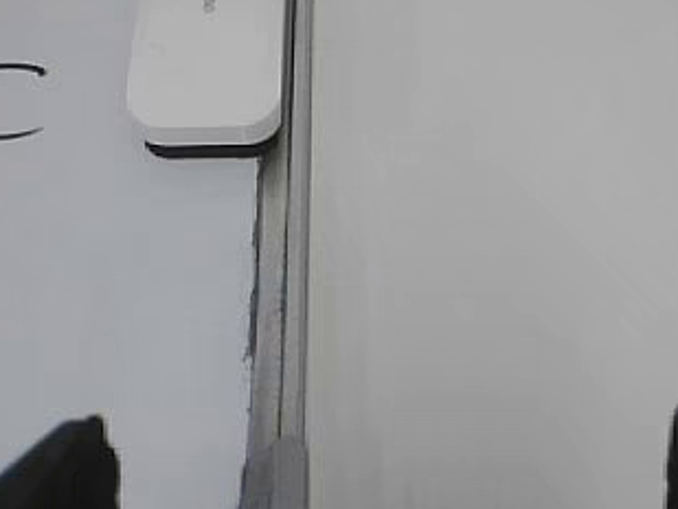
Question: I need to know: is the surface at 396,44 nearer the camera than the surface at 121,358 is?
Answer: No

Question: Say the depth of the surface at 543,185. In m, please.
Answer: 0.437 metres

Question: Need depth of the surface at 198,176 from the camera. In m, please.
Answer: 0.434 metres

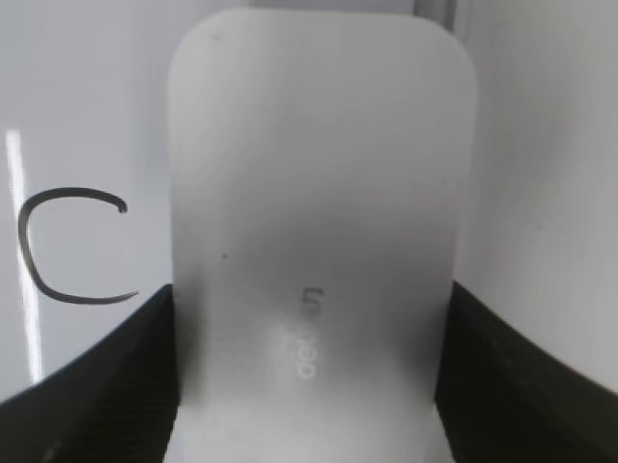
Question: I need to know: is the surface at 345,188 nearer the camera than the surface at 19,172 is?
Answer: Yes

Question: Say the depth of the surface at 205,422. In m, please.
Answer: 0.117 metres

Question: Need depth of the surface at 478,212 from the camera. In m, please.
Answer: 0.177 metres

